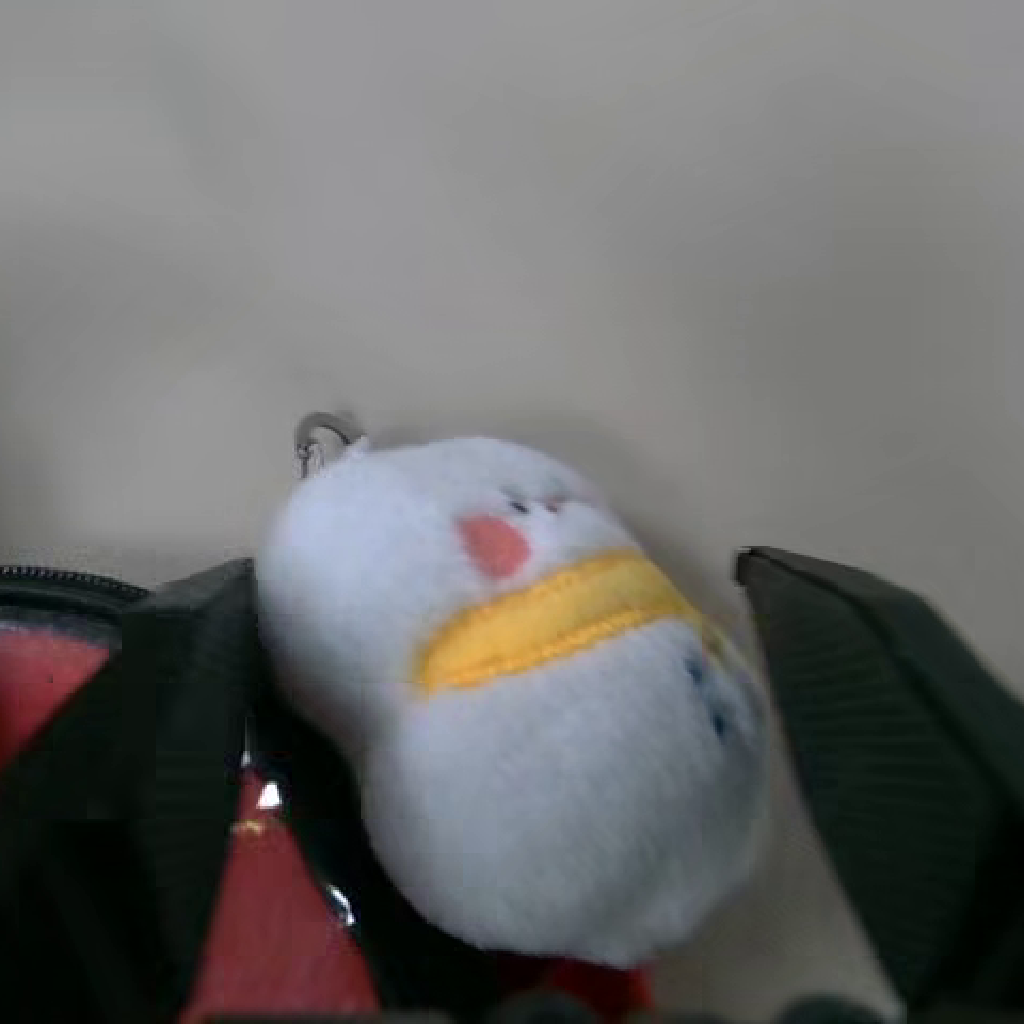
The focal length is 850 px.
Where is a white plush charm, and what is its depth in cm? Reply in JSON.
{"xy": [545, 724], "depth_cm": 8.6}
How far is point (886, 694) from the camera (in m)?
0.072
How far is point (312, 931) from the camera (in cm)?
10.1
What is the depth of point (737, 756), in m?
0.089
